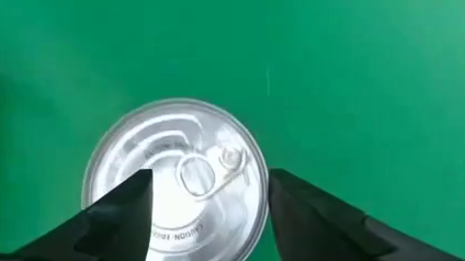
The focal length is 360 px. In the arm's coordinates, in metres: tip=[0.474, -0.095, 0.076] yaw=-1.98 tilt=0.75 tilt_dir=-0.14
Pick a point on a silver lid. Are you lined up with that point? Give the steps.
Silver lid: pixel (178, 193)
Spot straight below the gripper: (230, 201)
Error right in the image: about -0.022 m
Error up in the image: about 0.003 m
Image right, in the arm's axes = (cos(yaw), sin(yaw)) = (cos(-1.98), sin(-1.98)) = (-0.398, -0.917)
Image up, in the arm's axes = (-sin(yaw), cos(yaw)) = (0.917, -0.398)
Move = error right * image right + error up * image up = -0.022 * (-0.398, -0.917) + 0.003 * (0.917, -0.398) = (0.012, 0.019) m
Target = tip + move = (0.474, -0.095) + (0.012, 0.019) = (0.486, -0.076) m
Distance to move = sqrt(0.012^2 + 0.019^2) = 0.022 m
Lined up (within 0.02 m)? 0.022 >= 0.02, so no
